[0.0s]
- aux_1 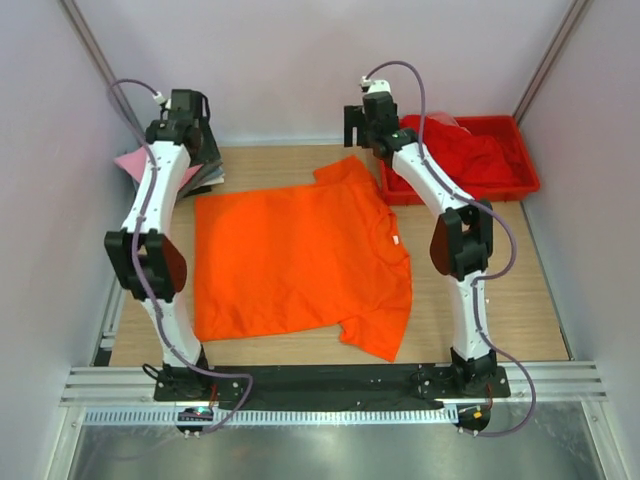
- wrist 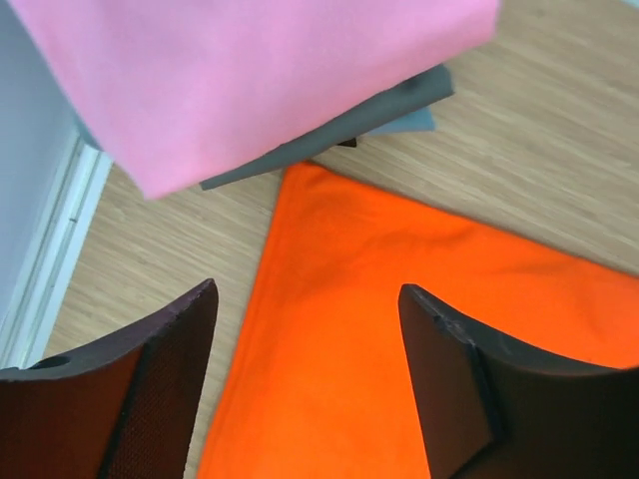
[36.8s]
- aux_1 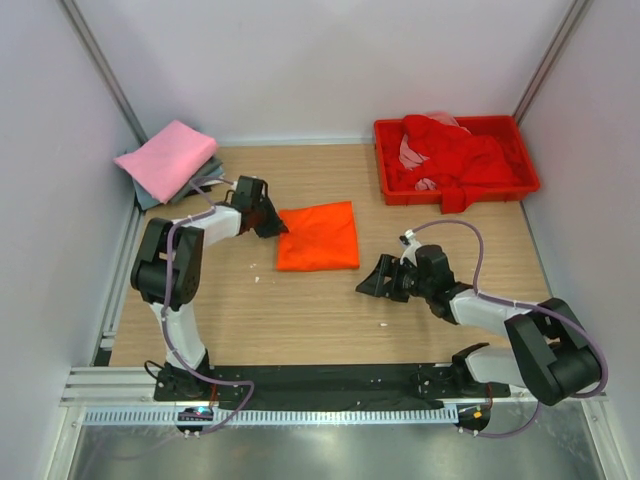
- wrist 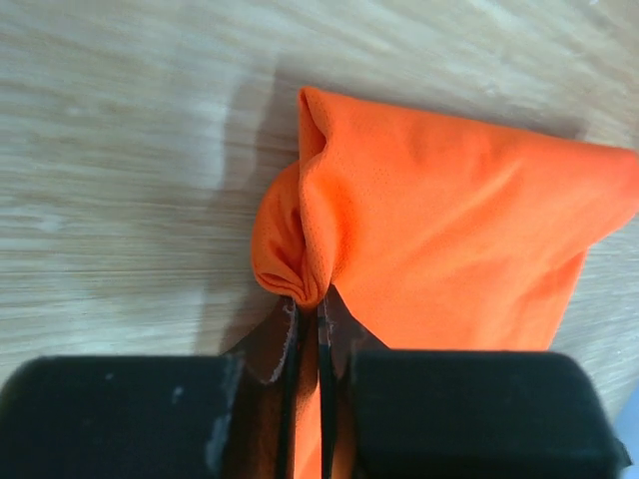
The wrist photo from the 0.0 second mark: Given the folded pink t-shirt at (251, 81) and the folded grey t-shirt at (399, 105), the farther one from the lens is the folded grey t-shirt.
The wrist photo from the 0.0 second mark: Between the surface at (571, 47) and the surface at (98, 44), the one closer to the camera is the surface at (98, 44).
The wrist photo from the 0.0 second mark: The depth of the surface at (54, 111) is 335 mm.
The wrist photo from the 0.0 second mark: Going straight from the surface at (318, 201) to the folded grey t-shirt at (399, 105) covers 115 mm.
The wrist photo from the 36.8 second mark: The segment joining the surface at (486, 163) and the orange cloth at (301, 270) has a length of 92 mm.
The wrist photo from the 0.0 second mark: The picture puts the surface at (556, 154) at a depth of 308 mm.
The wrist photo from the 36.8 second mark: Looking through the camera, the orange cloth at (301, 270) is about 132 mm away.
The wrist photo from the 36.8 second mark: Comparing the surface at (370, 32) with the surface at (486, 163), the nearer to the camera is the surface at (370, 32).
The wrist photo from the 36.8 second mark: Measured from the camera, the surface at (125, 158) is 115 mm away.
